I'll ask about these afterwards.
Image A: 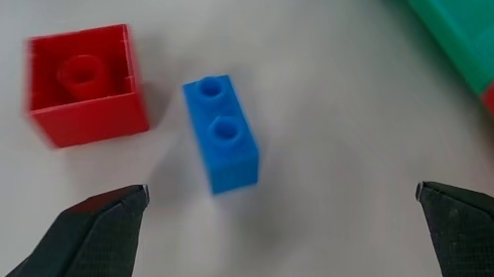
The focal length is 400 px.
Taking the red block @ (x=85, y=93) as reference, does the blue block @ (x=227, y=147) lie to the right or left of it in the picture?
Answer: right
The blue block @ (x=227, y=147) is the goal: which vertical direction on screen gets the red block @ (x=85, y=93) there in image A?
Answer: down
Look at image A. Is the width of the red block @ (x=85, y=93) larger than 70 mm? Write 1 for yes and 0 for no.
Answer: 0
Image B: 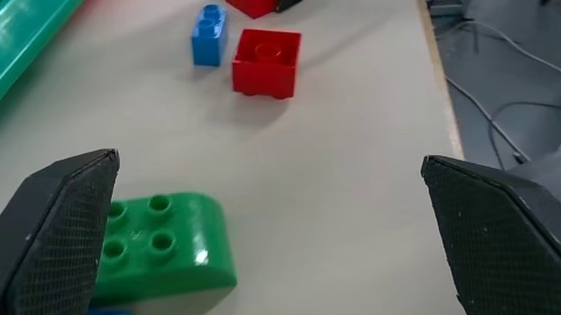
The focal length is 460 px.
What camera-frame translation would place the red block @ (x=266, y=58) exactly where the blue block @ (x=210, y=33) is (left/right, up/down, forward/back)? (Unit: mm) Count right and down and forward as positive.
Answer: (-29, -16, 14)
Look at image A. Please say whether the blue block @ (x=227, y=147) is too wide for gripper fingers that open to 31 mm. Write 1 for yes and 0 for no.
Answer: 0
